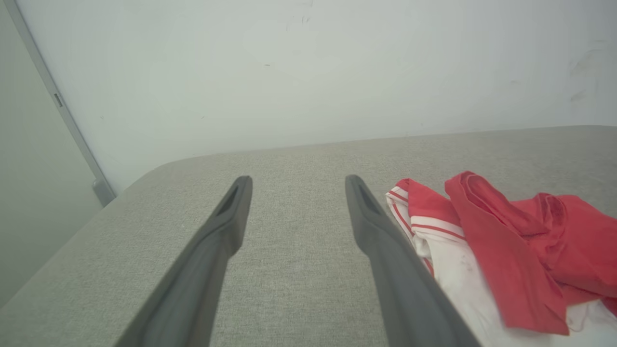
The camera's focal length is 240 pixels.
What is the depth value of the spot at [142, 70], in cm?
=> 61.8
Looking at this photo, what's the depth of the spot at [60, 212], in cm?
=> 65.0
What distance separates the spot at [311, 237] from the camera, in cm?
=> 27.4
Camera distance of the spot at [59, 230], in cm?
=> 64.5
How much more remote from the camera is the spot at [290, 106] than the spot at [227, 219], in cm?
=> 57.8
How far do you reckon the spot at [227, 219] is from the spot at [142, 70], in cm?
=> 73.7
